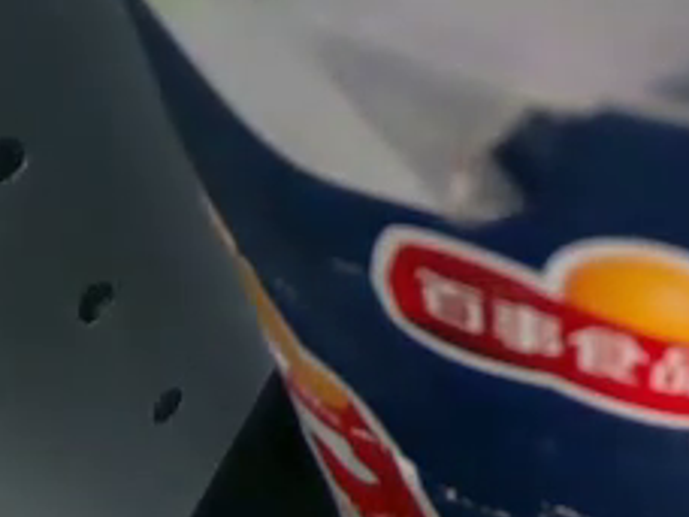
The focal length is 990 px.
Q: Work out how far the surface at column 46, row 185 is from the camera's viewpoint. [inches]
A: Depth: 4.3in.
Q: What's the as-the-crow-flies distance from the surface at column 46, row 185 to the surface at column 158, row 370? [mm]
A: It comes to 35mm.
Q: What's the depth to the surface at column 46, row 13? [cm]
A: Approximately 9.9cm.
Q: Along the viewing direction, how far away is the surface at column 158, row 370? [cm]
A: It's roughly 13.6cm from the lens.
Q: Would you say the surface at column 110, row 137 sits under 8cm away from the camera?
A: no
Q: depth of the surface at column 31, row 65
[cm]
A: 10.1cm, roughly.
